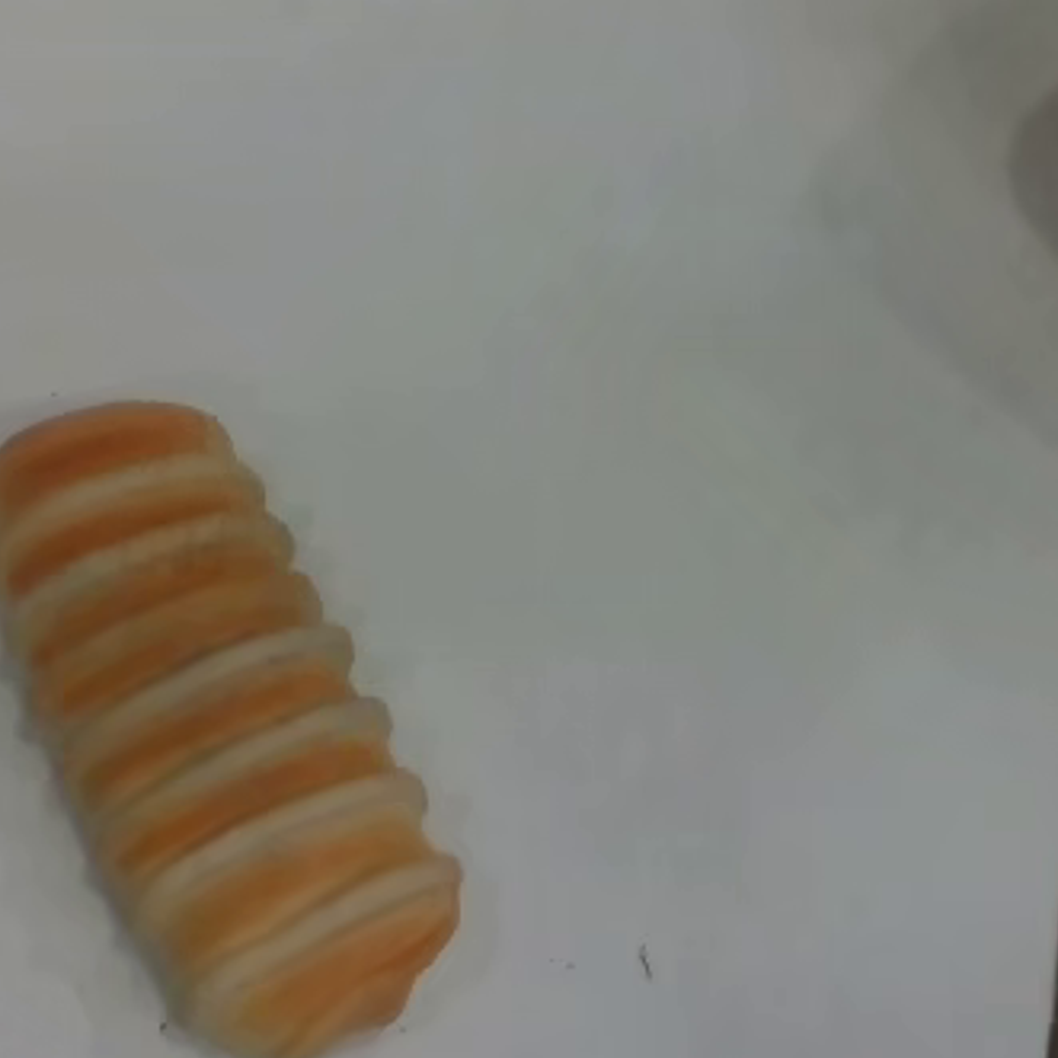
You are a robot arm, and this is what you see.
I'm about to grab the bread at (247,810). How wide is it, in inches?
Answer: 2.4 inches
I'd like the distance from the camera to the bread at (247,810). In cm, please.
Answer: 38.3 centimeters
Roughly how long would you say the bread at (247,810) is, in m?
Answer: 0.141 meters
